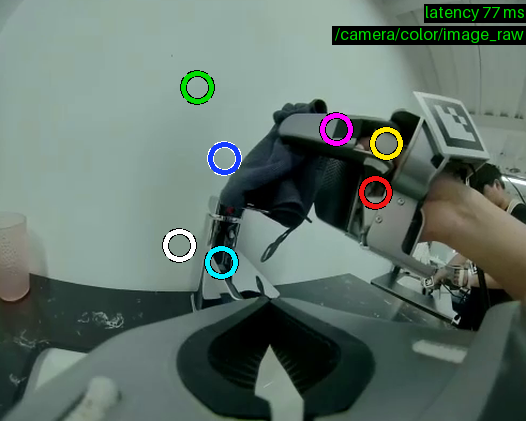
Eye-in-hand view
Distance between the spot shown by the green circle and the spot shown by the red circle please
about 28.6 centimeters

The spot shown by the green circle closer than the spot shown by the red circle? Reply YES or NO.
NO

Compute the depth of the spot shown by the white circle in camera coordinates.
about 24.1 centimeters

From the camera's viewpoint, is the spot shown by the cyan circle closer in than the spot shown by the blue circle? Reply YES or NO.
YES

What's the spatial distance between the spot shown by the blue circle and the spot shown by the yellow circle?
about 22.6 centimeters

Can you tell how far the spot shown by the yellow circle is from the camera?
about 10.7 centimeters

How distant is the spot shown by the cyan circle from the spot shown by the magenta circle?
about 18.7 centimeters

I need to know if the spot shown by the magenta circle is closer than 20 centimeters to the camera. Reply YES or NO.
YES

